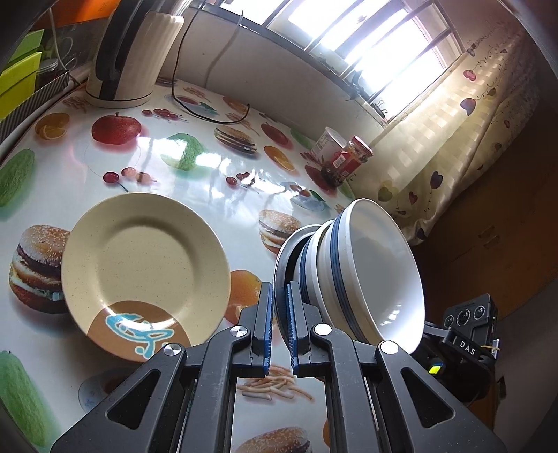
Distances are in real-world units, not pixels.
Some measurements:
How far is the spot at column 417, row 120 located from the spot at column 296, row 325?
0.728m
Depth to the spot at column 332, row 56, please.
0.479m
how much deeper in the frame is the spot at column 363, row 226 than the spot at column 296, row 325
0.076m
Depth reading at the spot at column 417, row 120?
0.504m
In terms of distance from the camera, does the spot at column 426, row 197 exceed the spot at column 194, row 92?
yes
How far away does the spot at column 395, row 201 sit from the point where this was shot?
0.661m
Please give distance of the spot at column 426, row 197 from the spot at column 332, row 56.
0.580m
